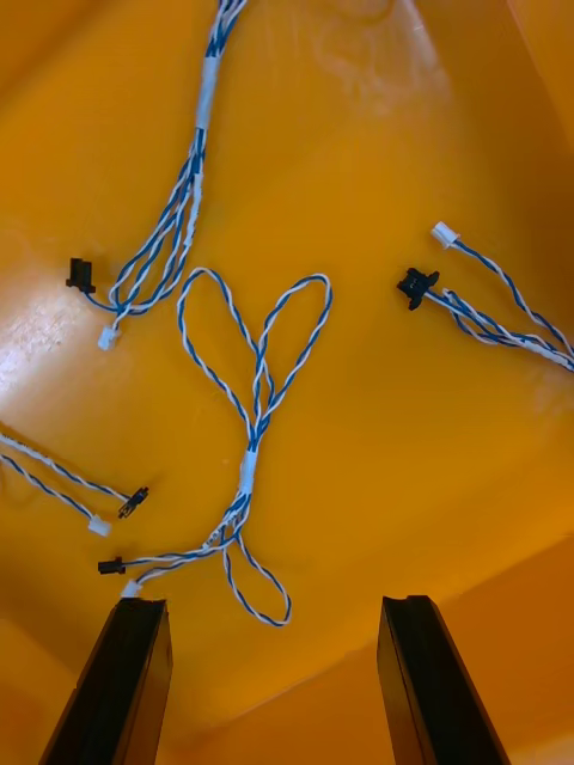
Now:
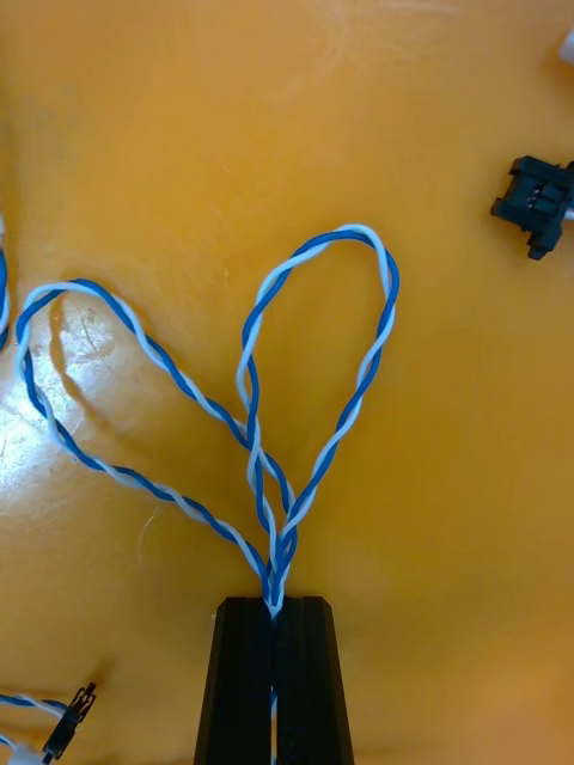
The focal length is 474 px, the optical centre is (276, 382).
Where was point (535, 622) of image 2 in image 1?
[387, 494]
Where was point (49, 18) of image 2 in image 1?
[236, 169]
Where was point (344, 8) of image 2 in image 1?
[353, 194]
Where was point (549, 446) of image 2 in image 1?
[406, 398]
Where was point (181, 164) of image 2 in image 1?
[272, 236]
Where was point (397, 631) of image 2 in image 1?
[317, 486]
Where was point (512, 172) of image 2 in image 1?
[407, 272]
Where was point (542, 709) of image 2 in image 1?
[383, 549]
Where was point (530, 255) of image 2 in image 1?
[409, 308]
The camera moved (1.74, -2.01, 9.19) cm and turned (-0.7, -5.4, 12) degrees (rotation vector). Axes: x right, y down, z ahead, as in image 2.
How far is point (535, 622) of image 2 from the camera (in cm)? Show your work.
Same point in image 1: (387, 494)
Lens distortion: small
With the camera's turn undone = (387, 494) rotated by (0.7, 5.4, -12) degrees = (456, 460)
Disparity in y = 460 - 622 = -162 px
Pixels from centre = 460 - 382 = 78 px
Depth = (focal length * move down - pixels from centre * move ahead) / disparity = (474 * (-2.01) - 78 * 9.19) / (-162) = (-952.74 - 716.82) / (-162) = -1669.56 / (-162) = 10.3 cm
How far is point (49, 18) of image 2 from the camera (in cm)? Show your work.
Same point in image 1: (236, 169)
Lens distortion: small
With the camera's turn undone = (236, 169) rotated by (0.7, 5.4, -12) degrees = (236, 172)
Disparity in x = 236 - 49 = 187 px
Pixels from centre = 236 - 276 = -40 px
Depth = (focal length * move right - pixels from centre * move ahead) / disparity = (474 * 1.74 - (-40) * 9.19) / 187 = (824.76 - (-367.6)) / 187 = 1192.36 / 187 = 6.4 cm
